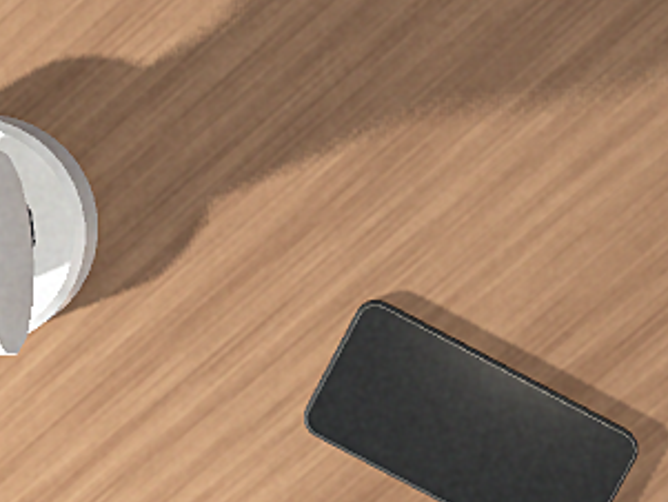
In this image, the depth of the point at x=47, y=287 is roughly 680 mm.
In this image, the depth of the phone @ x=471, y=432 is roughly 705 mm.
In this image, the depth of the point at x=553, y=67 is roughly 692 mm.
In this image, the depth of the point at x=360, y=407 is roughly 707 mm.
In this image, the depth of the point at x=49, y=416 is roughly 723 mm.
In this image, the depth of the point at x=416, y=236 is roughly 704 mm.
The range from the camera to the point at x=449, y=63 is 694 mm.
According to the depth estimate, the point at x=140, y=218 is 710 mm from the camera.
